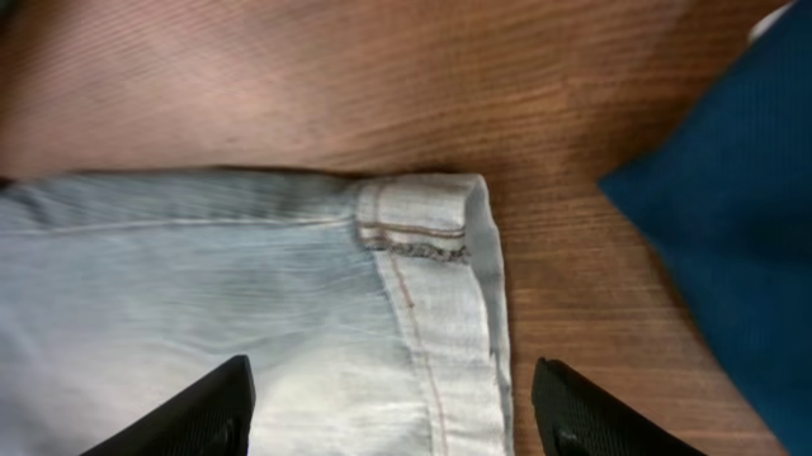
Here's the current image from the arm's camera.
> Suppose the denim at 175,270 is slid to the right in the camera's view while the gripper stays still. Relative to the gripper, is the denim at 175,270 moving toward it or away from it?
toward it
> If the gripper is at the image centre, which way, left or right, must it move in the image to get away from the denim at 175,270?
right
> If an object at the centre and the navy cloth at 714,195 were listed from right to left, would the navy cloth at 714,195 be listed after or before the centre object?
before
